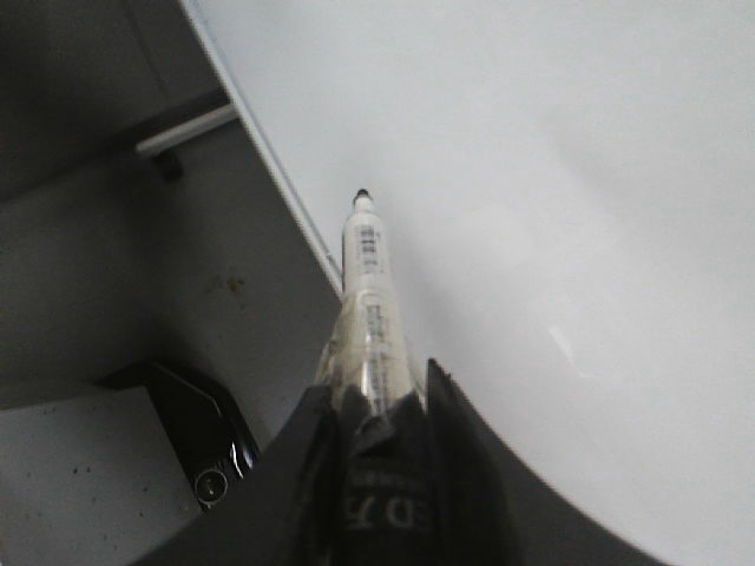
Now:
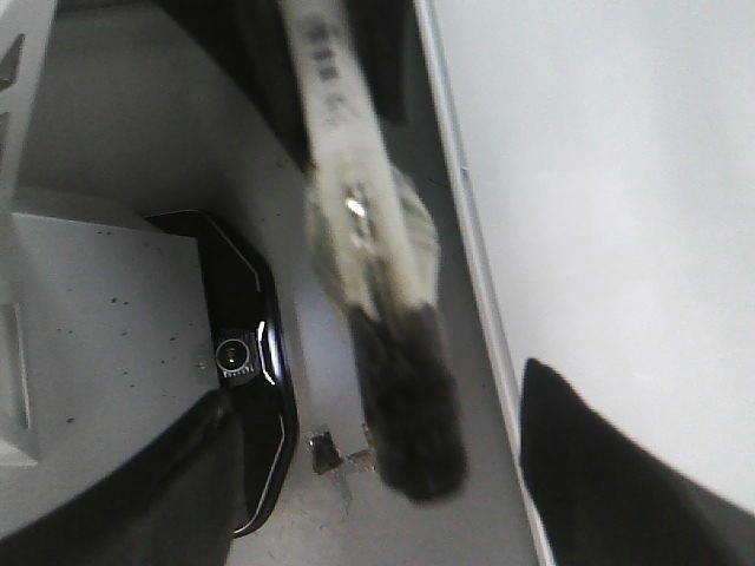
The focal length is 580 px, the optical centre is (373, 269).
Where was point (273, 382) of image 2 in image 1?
hidden
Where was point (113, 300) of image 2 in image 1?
[75, 471]
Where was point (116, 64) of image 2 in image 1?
[30, 251]
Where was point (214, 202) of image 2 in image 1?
[157, 346]
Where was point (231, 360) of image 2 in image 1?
[211, 491]
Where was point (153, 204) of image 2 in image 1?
[99, 367]
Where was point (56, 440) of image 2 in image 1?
out of view
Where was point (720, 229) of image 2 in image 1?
[510, 246]
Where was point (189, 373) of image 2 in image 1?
[170, 517]
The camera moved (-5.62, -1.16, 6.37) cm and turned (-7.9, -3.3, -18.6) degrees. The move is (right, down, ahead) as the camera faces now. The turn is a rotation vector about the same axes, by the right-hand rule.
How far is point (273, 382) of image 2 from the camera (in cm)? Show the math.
Match in image 1: hidden, so can't triangulate
Depth by eye ≈ 96.5 cm
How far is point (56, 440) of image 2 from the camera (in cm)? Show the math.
Match in image 1: out of view, so can't triangulate
Depth by eye ≈ 51.8 cm
